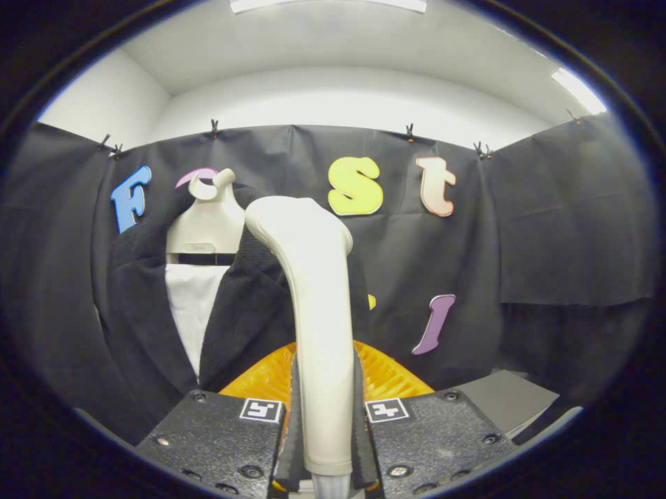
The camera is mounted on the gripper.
distance camera to the dark jacket at <241, 311> = 22.1 centimetres
distance the surface at <355, 125> to the dark jacket at <241, 311> = 86.2 centimetres
the surface at <228, 157> depth value = 70.2 centimetres
estimated 3D distance, the surface at <383, 247> to the surface at <374, 422> = 68.2 centimetres
nearer item, the surface at <383, 247> vs the surface at <175, 309> = the surface at <175, 309>
more remote of the surface at <374, 203> and the surface at <374, 422> = the surface at <374, 203>
the surface at <413, 302> range from camera = 72.6 centimetres
